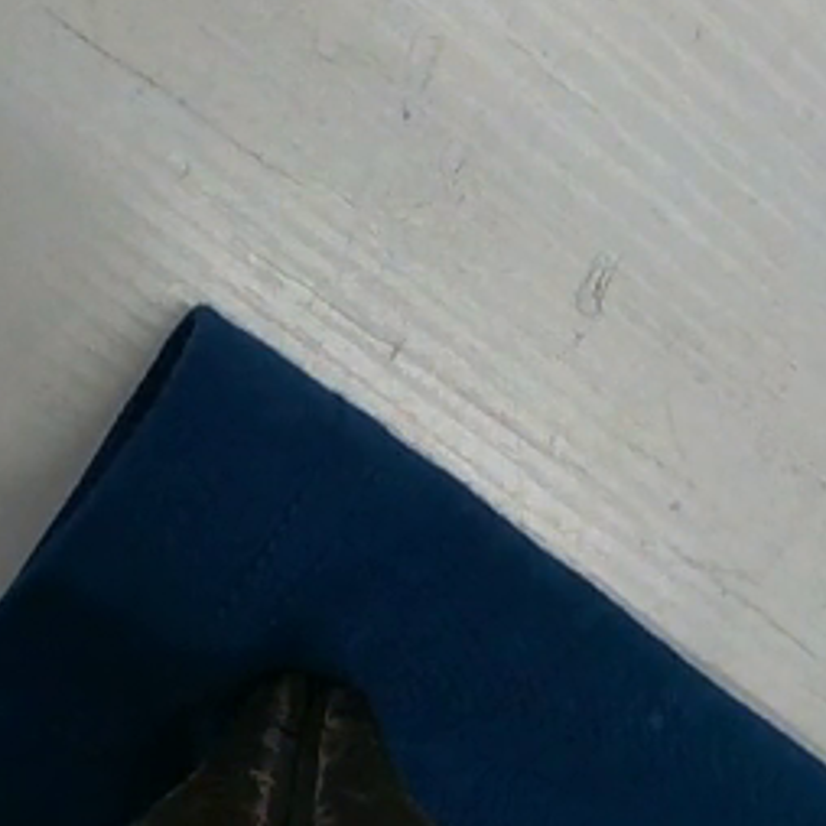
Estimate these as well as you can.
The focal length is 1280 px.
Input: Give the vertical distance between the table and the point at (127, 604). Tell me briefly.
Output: It's 0.0 centimetres up.
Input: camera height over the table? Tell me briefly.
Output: It's 14.4 centimetres up.
